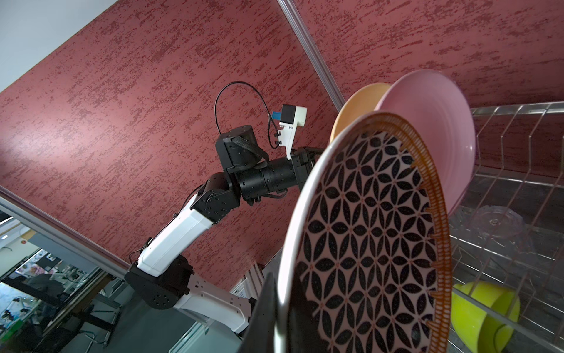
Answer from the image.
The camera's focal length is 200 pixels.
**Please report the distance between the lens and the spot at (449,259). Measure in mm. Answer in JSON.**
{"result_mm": 167}

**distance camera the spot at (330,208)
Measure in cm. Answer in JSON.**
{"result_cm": 12.1}

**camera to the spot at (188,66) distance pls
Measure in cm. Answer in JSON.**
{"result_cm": 65.7}

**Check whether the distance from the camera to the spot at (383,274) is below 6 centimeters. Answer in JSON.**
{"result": false}

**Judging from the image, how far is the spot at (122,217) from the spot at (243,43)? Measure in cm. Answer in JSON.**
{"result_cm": 70.5}

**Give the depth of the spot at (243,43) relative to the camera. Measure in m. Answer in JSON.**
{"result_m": 0.703}

